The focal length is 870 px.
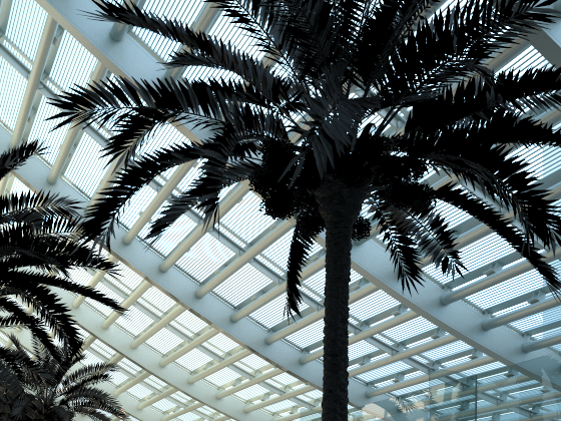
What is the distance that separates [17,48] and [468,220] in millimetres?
8737

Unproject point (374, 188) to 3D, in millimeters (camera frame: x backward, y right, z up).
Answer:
(-8607, 893, 200)

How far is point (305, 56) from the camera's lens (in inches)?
311

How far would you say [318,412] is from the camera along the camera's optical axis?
10.2 metres

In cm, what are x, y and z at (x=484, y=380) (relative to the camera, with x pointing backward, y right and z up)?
(-770, 183, -148)

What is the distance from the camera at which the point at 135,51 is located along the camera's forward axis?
1448cm

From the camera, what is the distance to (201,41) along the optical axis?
8.03 meters

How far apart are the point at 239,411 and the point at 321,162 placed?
20392 mm

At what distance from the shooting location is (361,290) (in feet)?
53.4

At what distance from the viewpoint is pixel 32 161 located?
19.7 m

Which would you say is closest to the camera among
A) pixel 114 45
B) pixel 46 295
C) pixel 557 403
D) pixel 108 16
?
pixel 557 403

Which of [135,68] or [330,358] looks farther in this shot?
[135,68]

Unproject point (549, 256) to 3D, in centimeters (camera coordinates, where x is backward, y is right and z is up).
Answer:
(-1280, 393, -62)

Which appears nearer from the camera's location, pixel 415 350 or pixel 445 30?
pixel 445 30

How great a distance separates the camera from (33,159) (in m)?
19.7

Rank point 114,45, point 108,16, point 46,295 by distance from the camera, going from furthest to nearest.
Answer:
point 114,45 > point 46,295 > point 108,16

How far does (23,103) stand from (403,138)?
1035cm

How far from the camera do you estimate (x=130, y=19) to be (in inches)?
317

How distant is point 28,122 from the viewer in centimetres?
1909

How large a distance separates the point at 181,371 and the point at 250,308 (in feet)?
24.1

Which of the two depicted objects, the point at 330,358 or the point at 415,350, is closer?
the point at 330,358

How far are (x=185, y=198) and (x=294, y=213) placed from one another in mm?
1371

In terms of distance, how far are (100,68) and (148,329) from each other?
413 inches
